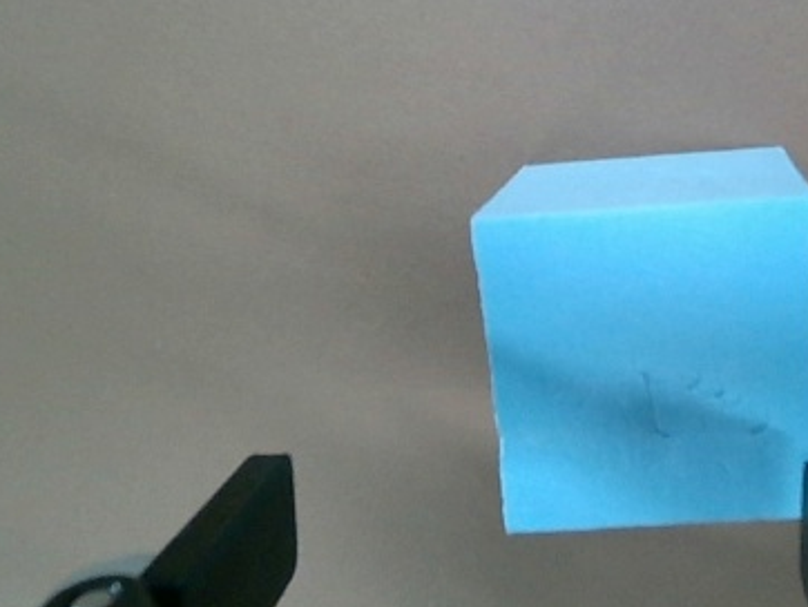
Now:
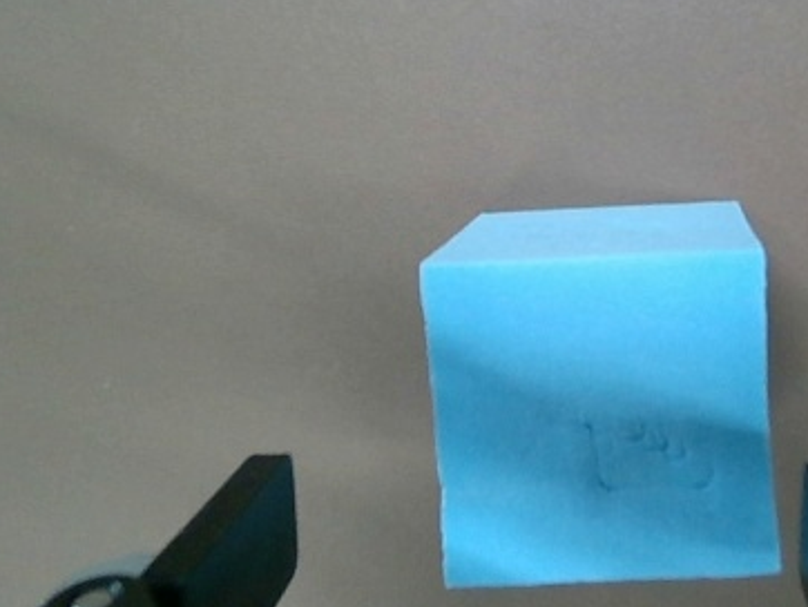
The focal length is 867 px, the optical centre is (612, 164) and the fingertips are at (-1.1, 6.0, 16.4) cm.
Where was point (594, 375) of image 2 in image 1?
[648, 324]
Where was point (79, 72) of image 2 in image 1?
[105, 40]
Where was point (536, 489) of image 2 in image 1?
[593, 436]
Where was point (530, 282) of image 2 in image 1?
[577, 231]
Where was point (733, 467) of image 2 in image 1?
[788, 412]
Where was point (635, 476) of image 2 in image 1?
[690, 422]
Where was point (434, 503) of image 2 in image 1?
[491, 450]
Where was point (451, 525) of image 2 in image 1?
[510, 472]
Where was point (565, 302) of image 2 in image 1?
[615, 251]
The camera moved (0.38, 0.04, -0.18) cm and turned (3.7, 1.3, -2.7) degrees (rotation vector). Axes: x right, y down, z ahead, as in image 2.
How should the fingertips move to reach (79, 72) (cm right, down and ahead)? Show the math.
Match in image 1: (105, 40)
Lens distortion: small
Without the rotation = (105, 40) rotated by (-3.7, -1.3, 2.7) degrees = (88, 71)
Disparity in x = 88 - 79 = 9 px, too small to triangulate
Estimated depth ≈ 20.8 cm
Right of the camera ≈ -13.0 cm
Down from the camera ≈ -2.2 cm
From the fingertips = (right, down, depth) - fingertips = (-13.0, -2.2, 20.8) - (-1.1, 6.0, 16.4) = (-11.9, -8.2, 4.4) cm
Between the fingers? no
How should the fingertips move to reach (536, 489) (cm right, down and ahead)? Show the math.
Match in image 1: (593, 436)
Lens distortion: small
Without the rotation = (593, 436) rotated by (-3.7, -1.3, 2.7) degrees = (558, 497)
Disparity in x = 558 - 536 = 22 px
Pixels from centre = 558 - 612 = -54 px
Depth = (focal length · move right - pixels from centre · move ahead) / disparity = (867 · 0.38 - (-54) · (-0.18)) / 22 = (329.46 - 9.72) / 22 = 319.74 / 22 = 14.5 cm
Right of the camera = (x - centre x) · depth / focal length = (536 - 612) · 14.5 / 867 = -1.3 cm
Down from the camera = (y - centre y) · depth / focal length = (489 - 164) · 14.5 / 867 = 5.4 cm
From the fingertips = (right, down, depth) - fingertips = (-1.3, 5.4, 14.5) - (-1.1, 6.0, 16.4) = (-0.2, -0.6, -1.9) cm
Between the fingers? yes
